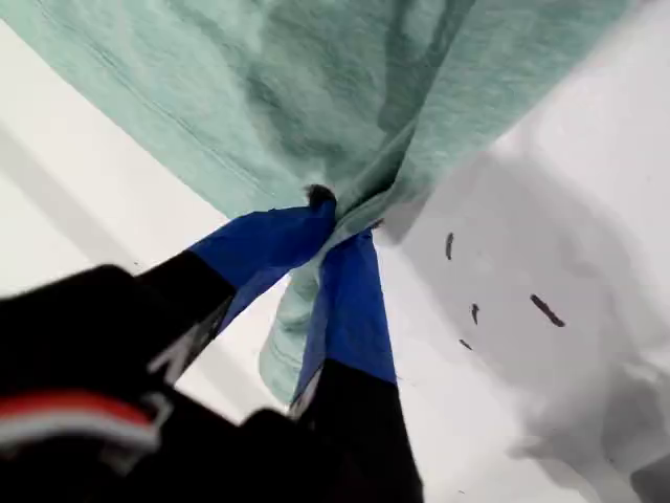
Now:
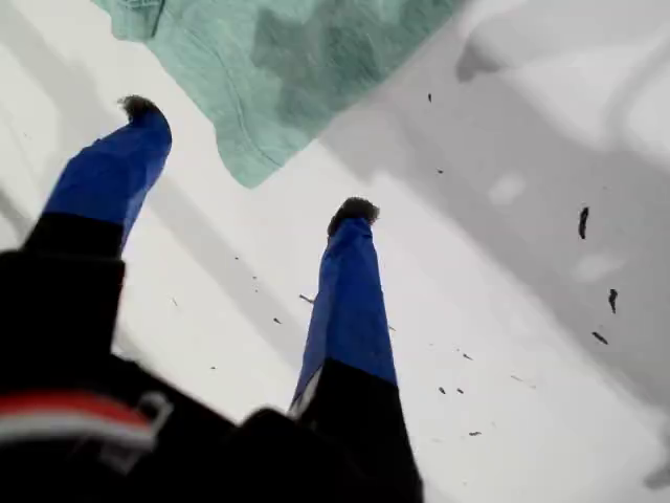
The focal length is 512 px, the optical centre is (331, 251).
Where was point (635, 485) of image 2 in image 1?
[499, 452]
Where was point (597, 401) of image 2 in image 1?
[463, 384]
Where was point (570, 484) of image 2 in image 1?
[446, 453]
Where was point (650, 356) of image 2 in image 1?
[502, 346]
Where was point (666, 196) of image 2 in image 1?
[505, 214]
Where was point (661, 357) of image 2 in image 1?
[510, 347]
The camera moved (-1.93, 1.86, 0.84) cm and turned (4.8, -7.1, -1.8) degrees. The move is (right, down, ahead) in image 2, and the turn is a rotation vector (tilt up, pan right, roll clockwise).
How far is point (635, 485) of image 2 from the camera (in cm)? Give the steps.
Match in image 1: (499, 452)
Lens distortion: small
Corrected for the turn = (499, 452) rotated by (-4.8, 7.1, 1.8) degrees = (573, 522)
Shift in x = 573 - 635 = -62 px
Pixels from centre = 573 - 331 = 242 px
Depth = (focal length * move right - pixels from centre * move ahead) / shift = (512 * (-1.93) - 242 * 0.84) / (-62) = (-988.16 - 203.28) / (-62) = -1191.44 / (-62) = 19.2 cm
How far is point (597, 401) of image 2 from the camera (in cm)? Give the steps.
Match in image 1: (463, 384)
Lens distortion: small
Corrected for the turn = (463, 384) rotated by (-4.8, 7.1, 1.8) degrees = (533, 443)
Shift in x = 533 - 597 = -64 px
Pixels from centre = 533 - 331 = 202 px
Depth = (focal length * move right - pixels from centre * move ahead) / shift = (512 * (-1.93) - 202 * 0.84) / (-64) = (-988.16 - 169.68) / (-64) = -1157.84 / (-64) = 18.1 cm
